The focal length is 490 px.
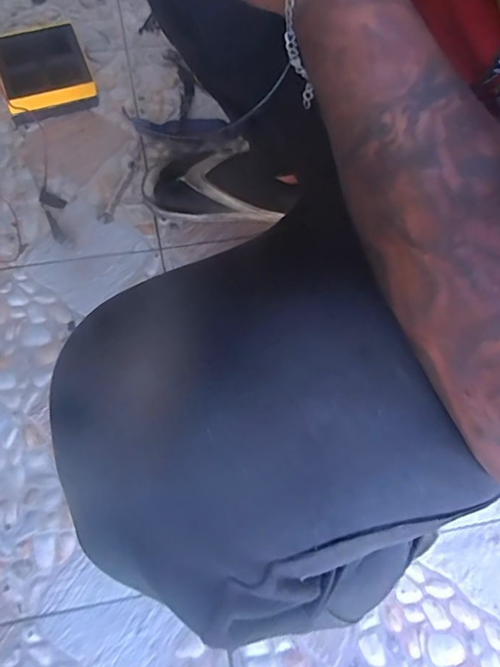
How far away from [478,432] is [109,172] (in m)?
0.619

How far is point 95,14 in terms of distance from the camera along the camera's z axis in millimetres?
774

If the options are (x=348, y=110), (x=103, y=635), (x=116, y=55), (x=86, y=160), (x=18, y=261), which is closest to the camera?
(x=348, y=110)

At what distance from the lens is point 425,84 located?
0.198 m

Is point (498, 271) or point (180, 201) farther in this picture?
point (180, 201)

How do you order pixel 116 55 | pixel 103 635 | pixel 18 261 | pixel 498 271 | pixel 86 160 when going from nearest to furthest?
pixel 498 271 → pixel 103 635 → pixel 18 261 → pixel 86 160 → pixel 116 55

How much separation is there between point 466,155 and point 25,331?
553mm

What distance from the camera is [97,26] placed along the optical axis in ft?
2.515

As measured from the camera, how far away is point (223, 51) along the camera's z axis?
0.419m

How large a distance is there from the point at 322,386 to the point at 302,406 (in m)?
0.012

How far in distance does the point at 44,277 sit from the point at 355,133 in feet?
1.709

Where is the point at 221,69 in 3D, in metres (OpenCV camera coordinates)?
(-0.027, -0.252, 0.429)

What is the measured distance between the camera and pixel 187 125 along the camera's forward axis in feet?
2.356

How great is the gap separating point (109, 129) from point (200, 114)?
150 millimetres

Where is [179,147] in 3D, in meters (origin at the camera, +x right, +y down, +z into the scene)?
(-0.111, -0.296, 0.722)

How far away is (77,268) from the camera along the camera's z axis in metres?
0.635

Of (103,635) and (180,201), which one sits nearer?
(103,635)

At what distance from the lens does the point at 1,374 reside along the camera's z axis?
0.581 metres

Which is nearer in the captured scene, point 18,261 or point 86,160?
point 18,261

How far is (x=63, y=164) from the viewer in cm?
67.1

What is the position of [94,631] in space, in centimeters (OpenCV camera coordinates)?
(-16.2, 29.2, 52.8)

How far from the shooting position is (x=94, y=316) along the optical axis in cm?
22.1

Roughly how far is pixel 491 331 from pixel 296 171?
0.497m
